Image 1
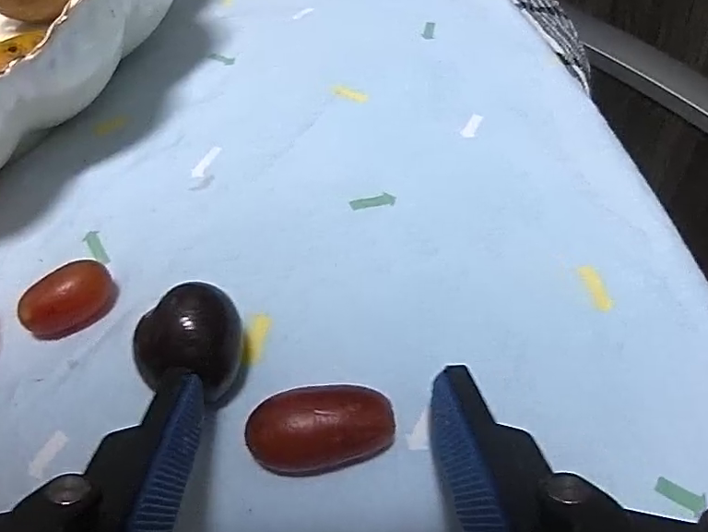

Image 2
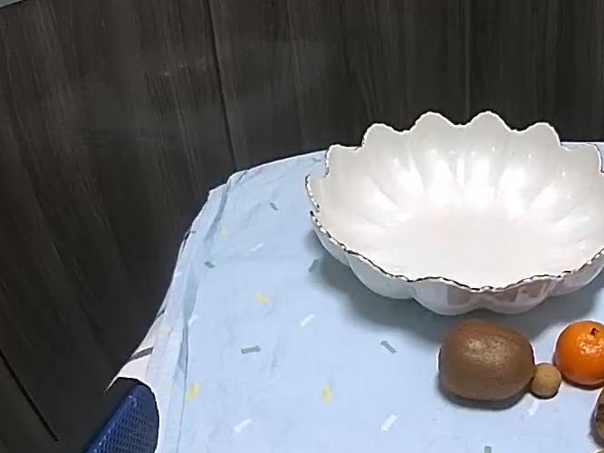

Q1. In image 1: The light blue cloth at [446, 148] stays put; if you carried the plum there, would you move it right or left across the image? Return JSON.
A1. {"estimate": "right"}

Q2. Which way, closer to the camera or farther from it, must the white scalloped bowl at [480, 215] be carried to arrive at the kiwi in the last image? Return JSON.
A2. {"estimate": "closer"}

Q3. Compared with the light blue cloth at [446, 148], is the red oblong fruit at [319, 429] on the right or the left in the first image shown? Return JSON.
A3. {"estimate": "left"}

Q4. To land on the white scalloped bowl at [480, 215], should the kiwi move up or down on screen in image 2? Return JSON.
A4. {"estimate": "up"}

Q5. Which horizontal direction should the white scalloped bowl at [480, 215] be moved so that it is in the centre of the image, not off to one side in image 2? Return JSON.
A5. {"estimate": "left"}

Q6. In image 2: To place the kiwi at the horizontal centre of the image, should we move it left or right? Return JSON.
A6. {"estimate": "left"}

